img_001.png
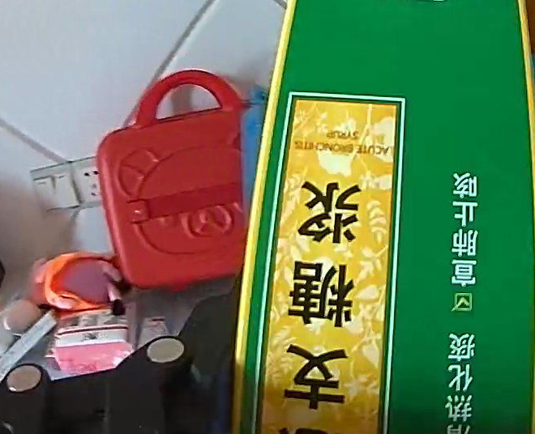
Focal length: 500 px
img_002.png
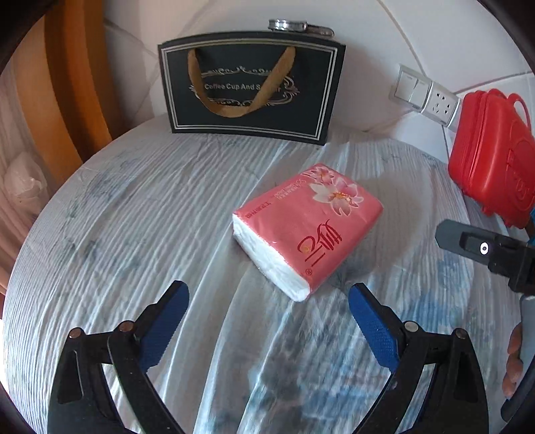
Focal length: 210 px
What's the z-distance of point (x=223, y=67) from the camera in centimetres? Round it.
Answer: 23 cm.
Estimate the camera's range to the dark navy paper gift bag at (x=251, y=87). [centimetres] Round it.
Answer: 25 cm.
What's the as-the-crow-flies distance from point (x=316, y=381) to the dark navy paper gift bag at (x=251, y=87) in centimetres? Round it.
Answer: 36 cm.
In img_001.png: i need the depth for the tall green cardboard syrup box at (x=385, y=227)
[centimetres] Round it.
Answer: 8 cm.
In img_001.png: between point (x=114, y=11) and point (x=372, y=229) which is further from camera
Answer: Point (x=114, y=11).
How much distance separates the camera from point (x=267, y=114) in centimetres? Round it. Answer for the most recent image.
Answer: 28 cm.
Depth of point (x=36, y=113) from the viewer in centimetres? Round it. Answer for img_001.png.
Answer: 75 cm.
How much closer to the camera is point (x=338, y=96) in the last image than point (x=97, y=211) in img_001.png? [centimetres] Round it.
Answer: 52 cm.
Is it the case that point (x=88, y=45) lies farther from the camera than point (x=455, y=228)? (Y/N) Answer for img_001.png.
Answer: Y.
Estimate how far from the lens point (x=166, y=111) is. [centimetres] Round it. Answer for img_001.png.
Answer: 78 cm.
